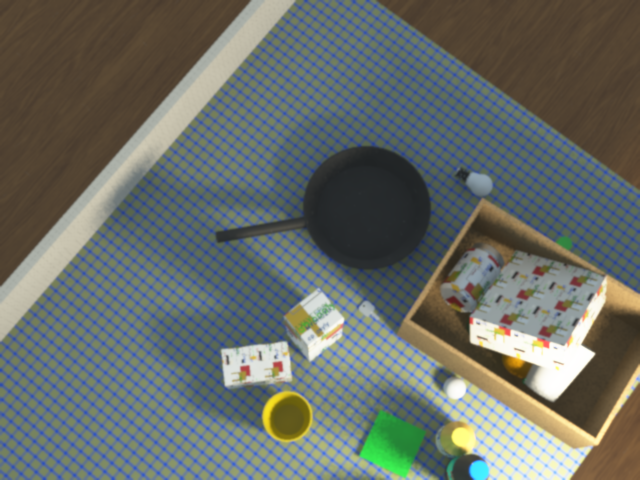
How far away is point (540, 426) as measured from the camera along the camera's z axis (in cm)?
192.8

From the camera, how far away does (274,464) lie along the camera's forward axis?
192.6 centimetres

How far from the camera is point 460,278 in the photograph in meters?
1.86

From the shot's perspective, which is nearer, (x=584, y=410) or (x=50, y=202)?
(x=584, y=410)

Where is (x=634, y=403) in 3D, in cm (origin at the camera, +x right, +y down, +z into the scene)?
(79.9, 41.6, 270.8)

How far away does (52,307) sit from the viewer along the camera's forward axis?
199.2 cm

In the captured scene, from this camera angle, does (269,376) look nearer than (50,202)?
Yes

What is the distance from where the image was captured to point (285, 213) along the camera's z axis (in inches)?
80.11

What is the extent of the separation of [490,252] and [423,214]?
0.17 meters

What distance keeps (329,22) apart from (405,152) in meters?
0.31

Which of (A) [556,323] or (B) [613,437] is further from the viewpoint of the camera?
(B) [613,437]

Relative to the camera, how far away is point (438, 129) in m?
2.07

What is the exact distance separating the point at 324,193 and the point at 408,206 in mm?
162

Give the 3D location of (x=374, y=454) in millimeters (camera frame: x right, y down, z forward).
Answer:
(98, 387, 1921)

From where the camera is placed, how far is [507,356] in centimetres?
191.0

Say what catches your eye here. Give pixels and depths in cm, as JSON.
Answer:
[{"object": "bottle", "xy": [467, 468], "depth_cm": 173.3}, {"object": "bulb", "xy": [475, 181], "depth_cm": 201.1}]

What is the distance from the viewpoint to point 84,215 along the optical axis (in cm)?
192.0

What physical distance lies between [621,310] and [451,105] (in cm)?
51.0
